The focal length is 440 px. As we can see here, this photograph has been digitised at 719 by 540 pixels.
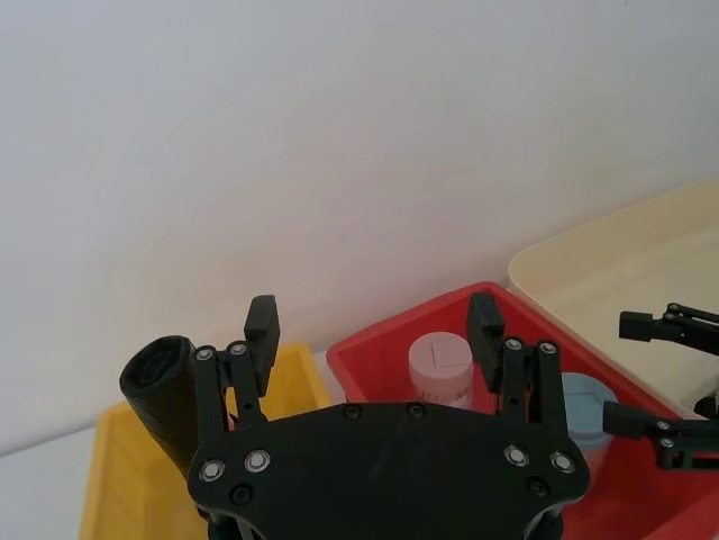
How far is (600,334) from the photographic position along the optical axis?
1.580 feet

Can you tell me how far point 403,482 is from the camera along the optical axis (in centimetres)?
9.7

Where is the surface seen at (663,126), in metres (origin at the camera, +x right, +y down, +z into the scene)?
(0.359, -0.171, 0.515)

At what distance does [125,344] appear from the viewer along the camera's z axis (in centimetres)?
42.1

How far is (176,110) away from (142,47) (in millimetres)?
46

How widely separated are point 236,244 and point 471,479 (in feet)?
1.101

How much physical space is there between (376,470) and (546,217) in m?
0.480

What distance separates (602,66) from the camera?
0.450m

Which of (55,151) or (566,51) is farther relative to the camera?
(566,51)

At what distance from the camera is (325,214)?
40.3cm

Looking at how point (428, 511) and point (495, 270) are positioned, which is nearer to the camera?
point (428, 511)

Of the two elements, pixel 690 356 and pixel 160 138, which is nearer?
pixel 160 138

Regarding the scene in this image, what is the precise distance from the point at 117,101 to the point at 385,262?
0.269 m

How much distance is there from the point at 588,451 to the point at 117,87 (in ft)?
1.351

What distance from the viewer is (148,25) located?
304mm

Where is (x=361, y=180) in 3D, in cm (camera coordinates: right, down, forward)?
(0.2, -8.3, 40.2)

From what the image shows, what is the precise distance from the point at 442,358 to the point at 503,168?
227mm

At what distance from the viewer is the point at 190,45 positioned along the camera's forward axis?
316 mm

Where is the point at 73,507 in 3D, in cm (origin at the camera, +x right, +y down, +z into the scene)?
(-25.4, 21.0, 39.0)

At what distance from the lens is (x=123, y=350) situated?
424 millimetres

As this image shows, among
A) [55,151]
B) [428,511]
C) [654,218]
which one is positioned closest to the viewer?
[428,511]

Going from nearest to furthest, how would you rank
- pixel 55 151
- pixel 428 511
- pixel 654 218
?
1. pixel 428 511
2. pixel 55 151
3. pixel 654 218

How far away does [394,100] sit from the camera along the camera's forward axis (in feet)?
1.252
